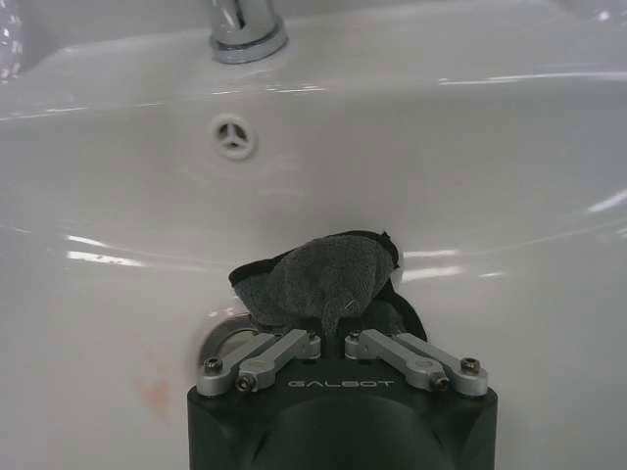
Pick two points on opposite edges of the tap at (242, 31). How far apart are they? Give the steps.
Physical size ≈ 4.4 cm
Edge pixels: (213, 31), (284, 31)
Size in pixels = 284 - 213 = 71 px
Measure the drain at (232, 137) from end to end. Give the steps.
Physical size ≈ 2.7 cm
Edge pixels: (227, 115), (238, 159)
Size in pixels = √((238 - 227)² + (159 - 115)²) = 45 px
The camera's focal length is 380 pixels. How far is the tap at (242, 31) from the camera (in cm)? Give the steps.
Distance = focal length × physical size / size in pixels = 380 × 4.4 / 71 = 23.5 cm
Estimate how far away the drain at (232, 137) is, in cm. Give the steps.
Distance = focal length × physical size / size in pixels = 380 × 2.7 / 45 = 22.8 cm
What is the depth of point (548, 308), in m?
0.216
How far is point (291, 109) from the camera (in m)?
0.211
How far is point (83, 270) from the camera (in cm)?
28.0
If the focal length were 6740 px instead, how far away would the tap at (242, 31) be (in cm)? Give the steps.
Distance = focal length × physical size / size in pixels = 6740 × 4.4 / 71 = 417.7 cm
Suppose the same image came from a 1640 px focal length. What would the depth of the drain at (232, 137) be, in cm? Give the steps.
Distance = focal length × physical size / size in pixels = 1640 × 2.7 / 45 = 98.4 cm
